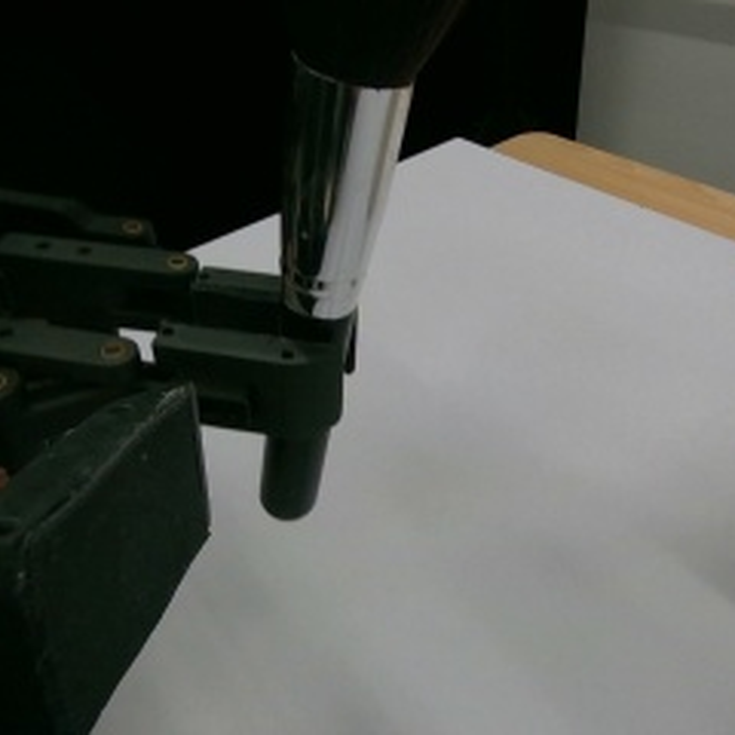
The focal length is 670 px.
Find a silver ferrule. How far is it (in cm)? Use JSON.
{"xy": [350, 117], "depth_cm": 11.1}
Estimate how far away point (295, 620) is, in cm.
25.7
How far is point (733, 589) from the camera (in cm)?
25.1
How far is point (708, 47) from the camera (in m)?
1.431
